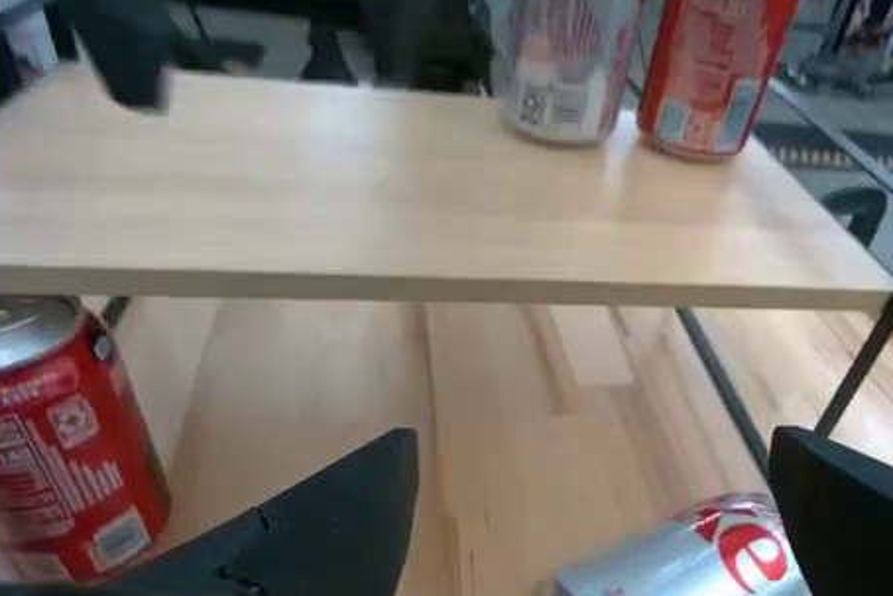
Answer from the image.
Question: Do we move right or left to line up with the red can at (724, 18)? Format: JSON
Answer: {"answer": "right"}

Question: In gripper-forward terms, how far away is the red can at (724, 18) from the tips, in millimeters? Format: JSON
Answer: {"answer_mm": 244}

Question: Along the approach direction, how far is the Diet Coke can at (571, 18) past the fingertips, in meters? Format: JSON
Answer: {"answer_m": 0.247}

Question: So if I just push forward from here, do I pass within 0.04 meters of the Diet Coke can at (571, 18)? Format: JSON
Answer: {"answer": false}

